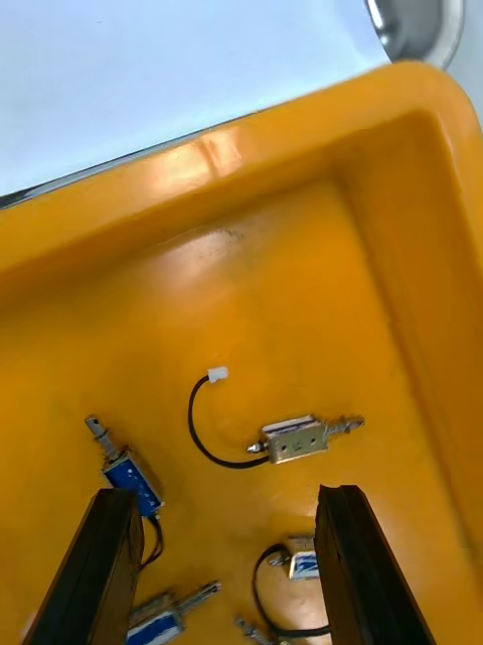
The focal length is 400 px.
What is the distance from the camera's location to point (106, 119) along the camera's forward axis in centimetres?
17.6

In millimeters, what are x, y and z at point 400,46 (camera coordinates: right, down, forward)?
(87, -137, 201)

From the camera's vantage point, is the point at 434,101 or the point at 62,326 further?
the point at 62,326

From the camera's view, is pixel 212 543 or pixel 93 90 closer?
pixel 93 90

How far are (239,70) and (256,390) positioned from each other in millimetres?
154

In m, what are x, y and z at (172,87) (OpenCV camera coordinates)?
(-0.027, -0.103, 0.180)

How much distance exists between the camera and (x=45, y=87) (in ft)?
0.557

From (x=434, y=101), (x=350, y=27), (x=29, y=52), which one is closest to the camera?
(x=434, y=101)

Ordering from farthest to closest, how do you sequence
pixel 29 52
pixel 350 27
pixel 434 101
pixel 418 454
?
pixel 418 454 > pixel 350 27 > pixel 29 52 > pixel 434 101

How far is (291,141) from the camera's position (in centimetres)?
12.3

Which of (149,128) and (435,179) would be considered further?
(149,128)

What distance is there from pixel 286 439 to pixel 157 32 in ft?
0.645

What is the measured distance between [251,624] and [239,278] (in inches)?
7.09

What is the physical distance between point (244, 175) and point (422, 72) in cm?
7.1

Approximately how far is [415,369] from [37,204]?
0.191 meters

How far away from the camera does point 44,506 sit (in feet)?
0.599

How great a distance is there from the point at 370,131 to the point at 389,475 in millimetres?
176

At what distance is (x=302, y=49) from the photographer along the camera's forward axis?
191 millimetres

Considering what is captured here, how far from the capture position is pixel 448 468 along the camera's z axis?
218 mm

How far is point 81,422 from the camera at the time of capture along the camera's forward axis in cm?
18.3

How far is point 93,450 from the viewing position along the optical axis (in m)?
0.185

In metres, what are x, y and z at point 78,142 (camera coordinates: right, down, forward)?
(-0.068, -0.075, 0.174)

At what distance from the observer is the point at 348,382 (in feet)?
0.679
